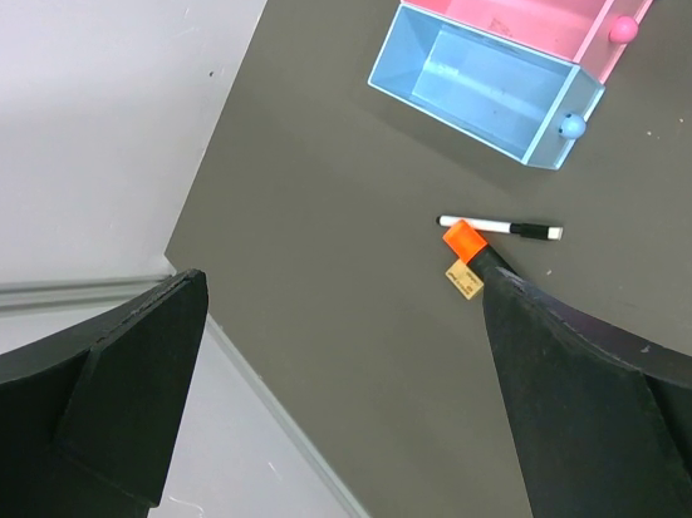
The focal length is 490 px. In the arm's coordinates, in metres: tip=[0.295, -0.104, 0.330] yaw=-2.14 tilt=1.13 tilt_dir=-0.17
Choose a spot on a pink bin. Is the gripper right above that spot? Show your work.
Pink bin: pixel (572, 0)
Where the gripper would land: (599, 273)
Error right in the image ≈ -0.004 m
Error up in the image ≈ 0.223 m
Image right, in the arm's axes = (cos(yaw), sin(yaw)) = (cos(-2.14), sin(-2.14)) = (-0.539, -0.842)
Image up, in the arm's axes = (-sin(yaw), cos(yaw)) = (0.842, -0.539)
Move = error right · image right + error up · image up = -0.004 · (-0.539, -0.842) + 0.223 · (0.842, -0.539) = (0.190, -0.117) m
Goal = tip + move = (0.295, -0.104) + (0.190, -0.117) = (0.485, -0.221) m
Length of the move = √(0.190² + (-0.117)²) = 0.223 m
Lined up (within 0.02 m)? 0.223 ≥ 0.02, so no
